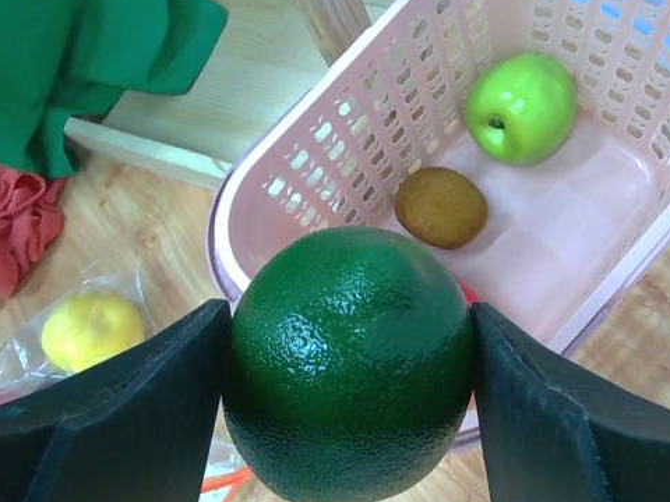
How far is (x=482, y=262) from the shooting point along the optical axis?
1.365 feet

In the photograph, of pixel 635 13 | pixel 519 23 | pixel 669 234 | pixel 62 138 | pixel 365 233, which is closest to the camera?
pixel 365 233

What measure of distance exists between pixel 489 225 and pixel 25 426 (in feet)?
1.28

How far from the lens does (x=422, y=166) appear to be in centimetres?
44.0

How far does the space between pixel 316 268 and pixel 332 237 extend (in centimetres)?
1.2

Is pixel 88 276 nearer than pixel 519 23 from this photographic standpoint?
No

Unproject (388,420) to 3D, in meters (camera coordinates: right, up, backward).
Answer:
(0.011, -0.034, -0.110)

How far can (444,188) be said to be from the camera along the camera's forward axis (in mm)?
395

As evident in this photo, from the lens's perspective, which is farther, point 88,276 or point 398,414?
point 88,276

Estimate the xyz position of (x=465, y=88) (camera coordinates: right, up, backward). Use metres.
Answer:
(0.101, 0.125, -0.410)

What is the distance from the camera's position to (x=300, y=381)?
0.11 metres

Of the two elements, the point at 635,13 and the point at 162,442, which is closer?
the point at 162,442

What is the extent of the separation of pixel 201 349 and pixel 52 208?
51.9 cm

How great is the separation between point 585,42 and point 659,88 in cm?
5.8

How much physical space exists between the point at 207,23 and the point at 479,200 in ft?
1.15

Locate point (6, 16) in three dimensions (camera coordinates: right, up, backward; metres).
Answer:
(-0.270, 0.194, -0.461)

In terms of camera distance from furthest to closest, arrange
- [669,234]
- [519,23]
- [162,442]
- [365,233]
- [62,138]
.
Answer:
[62,138]
[519,23]
[669,234]
[365,233]
[162,442]

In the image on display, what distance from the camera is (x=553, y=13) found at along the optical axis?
35.4cm

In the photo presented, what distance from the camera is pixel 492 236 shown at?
0.42m

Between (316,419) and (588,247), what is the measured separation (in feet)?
1.14

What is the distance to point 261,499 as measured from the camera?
42.6 cm

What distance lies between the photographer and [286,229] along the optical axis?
35.7 cm

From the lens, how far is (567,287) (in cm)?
39.2
